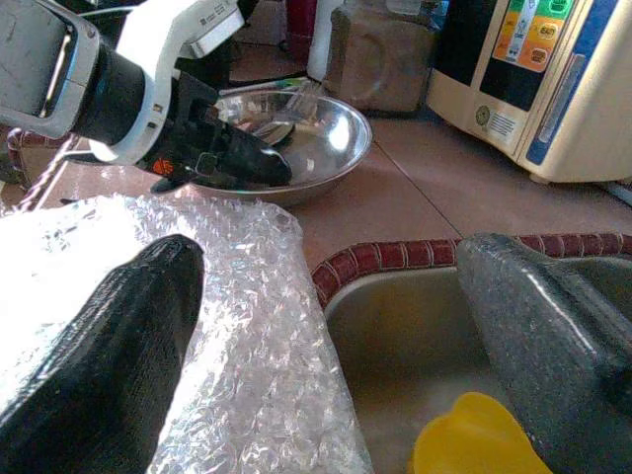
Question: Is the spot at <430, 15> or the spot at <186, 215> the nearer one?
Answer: the spot at <186, 215>

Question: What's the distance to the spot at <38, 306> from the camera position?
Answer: about 16.6 cm

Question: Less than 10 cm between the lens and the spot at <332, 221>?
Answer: no

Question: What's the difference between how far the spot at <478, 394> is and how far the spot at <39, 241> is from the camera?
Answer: about 10.2 cm

